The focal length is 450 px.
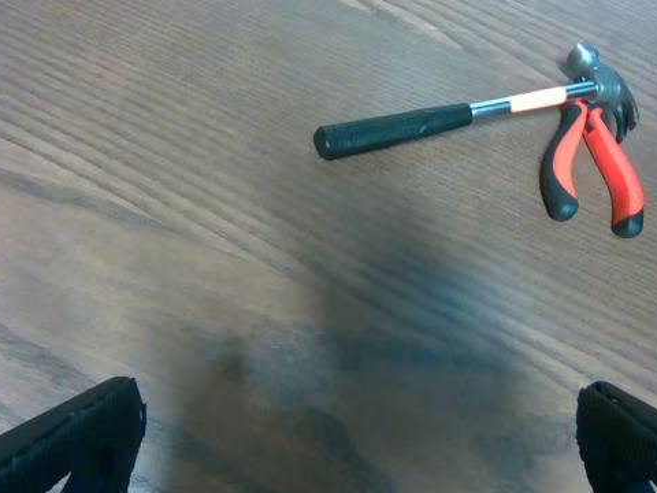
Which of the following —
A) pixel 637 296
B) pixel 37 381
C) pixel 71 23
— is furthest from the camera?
pixel 71 23

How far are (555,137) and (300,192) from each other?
0.146m

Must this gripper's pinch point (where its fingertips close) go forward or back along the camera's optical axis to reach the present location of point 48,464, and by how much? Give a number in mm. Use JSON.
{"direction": "back", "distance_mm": 24}

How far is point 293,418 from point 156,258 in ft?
0.282

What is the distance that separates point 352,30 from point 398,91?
0.170 ft

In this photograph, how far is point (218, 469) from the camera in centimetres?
15.7

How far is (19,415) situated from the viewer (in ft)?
0.525

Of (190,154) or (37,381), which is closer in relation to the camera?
(37,381)

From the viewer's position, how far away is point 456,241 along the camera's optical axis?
206mm

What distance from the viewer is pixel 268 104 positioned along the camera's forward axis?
0.232 meters

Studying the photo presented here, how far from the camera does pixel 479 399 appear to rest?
175mm

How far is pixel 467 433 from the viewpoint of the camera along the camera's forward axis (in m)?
0.169

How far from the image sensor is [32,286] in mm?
180

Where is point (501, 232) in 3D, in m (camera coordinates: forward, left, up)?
(0.211, -0.085, 0.007)

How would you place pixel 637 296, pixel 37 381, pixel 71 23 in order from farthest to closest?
pixel 71 23 → pixel 637 296 → pixel 37 381

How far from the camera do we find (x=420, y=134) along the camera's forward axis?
0.726ft

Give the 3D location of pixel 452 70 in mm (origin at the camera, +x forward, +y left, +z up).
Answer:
(257, -73, 104)

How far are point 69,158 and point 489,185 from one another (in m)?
0.199

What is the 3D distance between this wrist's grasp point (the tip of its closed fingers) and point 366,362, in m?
0.084

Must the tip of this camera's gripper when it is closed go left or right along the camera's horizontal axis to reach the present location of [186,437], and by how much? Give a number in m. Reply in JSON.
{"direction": "left", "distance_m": 0.056}

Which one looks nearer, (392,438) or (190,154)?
(392,438)

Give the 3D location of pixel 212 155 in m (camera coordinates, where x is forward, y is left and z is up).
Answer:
(0.215, 0.054, 0.043)

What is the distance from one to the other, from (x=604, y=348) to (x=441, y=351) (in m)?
0.077

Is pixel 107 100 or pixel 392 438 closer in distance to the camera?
pixel 392 438

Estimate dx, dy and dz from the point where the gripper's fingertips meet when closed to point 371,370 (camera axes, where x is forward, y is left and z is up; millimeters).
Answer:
(82, -11, -16)

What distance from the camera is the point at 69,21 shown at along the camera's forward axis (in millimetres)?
243

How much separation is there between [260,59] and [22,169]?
0.125 m
